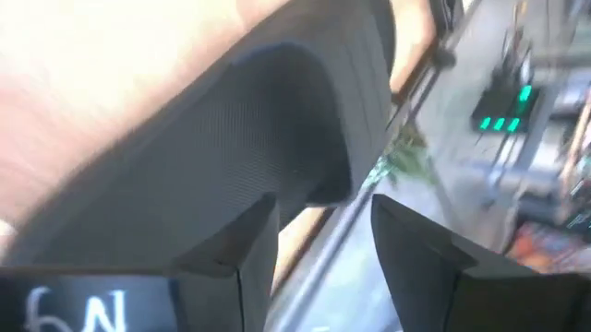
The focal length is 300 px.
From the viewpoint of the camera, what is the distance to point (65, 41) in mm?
223

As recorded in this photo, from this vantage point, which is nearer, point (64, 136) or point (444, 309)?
point (444, 309)

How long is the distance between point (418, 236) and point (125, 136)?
0.845 feet

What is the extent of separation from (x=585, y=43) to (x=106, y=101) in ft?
14.888

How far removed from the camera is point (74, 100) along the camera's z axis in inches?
9.16

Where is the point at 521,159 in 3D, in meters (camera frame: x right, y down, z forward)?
(2.055, -0.038, 2.684)

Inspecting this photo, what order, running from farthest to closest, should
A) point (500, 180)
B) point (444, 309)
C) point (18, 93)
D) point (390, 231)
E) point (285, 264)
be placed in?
point (500, 180)
point (285, 264)
point (18, 93)
point (390, 231)
point (444, 309)

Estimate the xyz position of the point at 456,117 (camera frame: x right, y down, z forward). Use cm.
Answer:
(138.6, -39.9, 255.9)

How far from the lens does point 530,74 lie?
3.160 m

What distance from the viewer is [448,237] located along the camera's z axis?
73 millimetres

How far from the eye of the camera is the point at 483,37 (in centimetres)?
271.9

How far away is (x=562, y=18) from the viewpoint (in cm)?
343.7

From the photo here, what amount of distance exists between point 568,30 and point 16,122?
15.669ft

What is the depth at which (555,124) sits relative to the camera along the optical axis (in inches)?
105.76

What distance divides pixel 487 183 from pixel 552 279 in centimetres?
359.1

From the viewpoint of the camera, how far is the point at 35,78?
216mm

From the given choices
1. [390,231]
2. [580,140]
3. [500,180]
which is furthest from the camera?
[500,180]

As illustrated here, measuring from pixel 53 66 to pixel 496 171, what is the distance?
11.092 feet

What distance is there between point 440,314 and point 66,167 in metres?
0.276

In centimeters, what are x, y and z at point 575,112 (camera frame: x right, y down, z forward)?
(254.8, -46.9, 267.4)

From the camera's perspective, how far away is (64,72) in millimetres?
226

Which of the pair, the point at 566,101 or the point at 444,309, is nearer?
the point at 444,309
